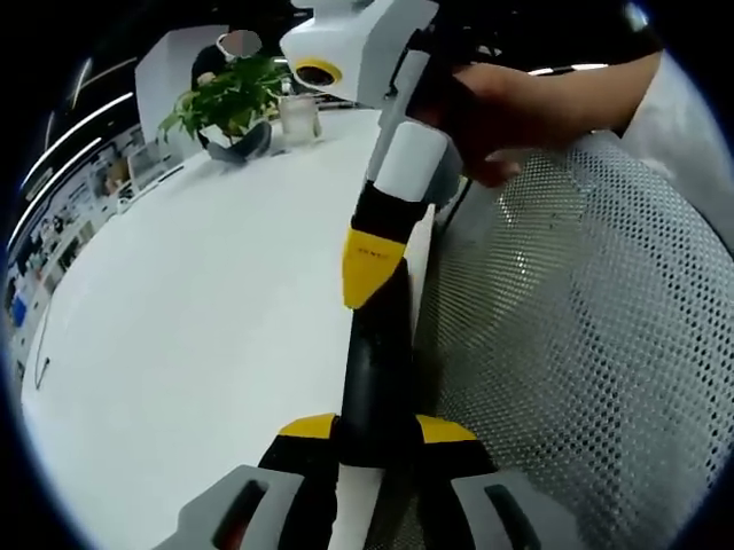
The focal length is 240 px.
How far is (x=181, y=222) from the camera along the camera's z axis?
0.959ft

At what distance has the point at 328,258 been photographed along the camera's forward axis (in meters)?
0.218

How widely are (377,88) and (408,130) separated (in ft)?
0.219

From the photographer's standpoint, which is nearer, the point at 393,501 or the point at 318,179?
the point at 393,501

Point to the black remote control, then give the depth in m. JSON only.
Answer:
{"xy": [379, 355], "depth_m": 0.123}

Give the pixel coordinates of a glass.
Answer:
(298, 117)

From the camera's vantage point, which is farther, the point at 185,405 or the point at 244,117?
the point at 244,117

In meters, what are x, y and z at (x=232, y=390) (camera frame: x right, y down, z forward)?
(-0.100, 0.065, 0.133)

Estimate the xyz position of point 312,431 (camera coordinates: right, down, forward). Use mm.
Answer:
(-27, 56, 85)

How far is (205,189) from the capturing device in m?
0.376

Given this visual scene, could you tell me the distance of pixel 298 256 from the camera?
221 mm

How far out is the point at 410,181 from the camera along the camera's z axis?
83 mm

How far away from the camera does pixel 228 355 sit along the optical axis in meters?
0.151

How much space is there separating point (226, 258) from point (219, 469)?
0.206m

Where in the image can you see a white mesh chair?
(574, 344)

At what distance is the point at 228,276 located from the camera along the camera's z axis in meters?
0.204

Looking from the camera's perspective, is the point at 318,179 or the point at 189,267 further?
the point at 318,179

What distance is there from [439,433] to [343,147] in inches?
22.22

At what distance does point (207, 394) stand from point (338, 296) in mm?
128

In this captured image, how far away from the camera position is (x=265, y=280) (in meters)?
0.200

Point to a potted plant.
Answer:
[229, 109]
